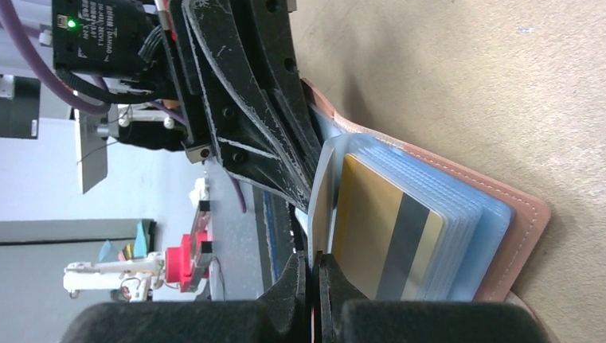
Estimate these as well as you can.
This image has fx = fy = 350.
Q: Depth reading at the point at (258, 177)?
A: About 21.0 cm
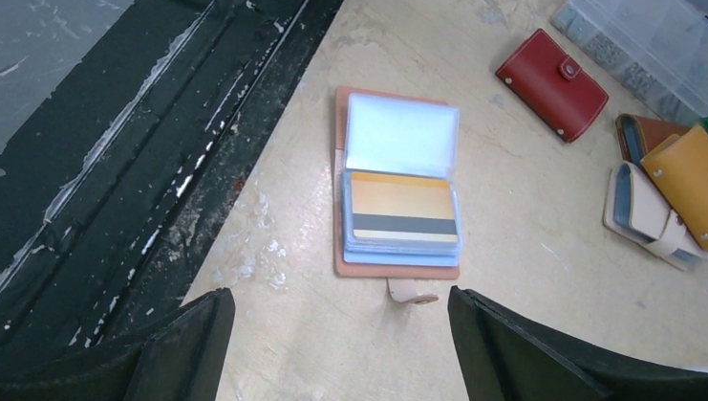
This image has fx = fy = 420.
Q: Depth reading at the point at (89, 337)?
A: About 24.7 cm
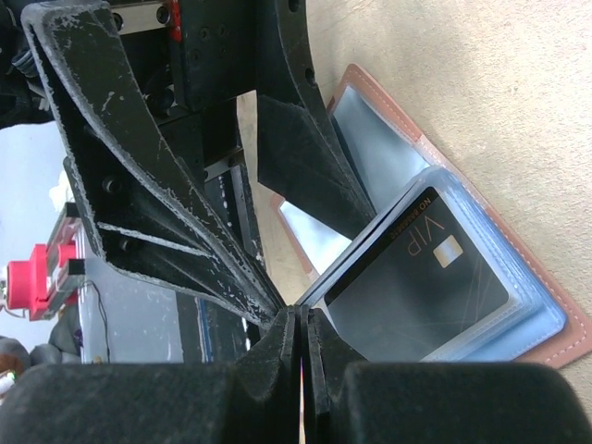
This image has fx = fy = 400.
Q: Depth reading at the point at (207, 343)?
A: About 33.3 cm
